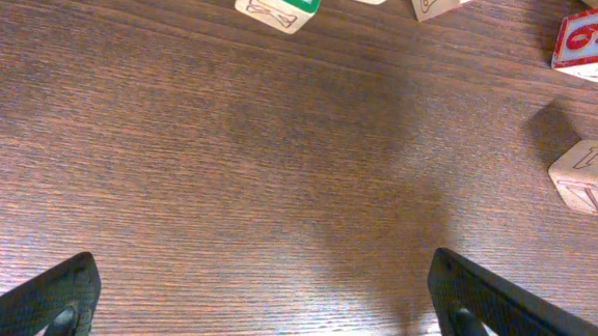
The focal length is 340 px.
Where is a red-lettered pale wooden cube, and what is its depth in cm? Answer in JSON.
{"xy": [575, 50], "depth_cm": 17.5}
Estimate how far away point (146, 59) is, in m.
0.147
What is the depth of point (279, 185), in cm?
16.3
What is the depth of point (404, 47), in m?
0.170
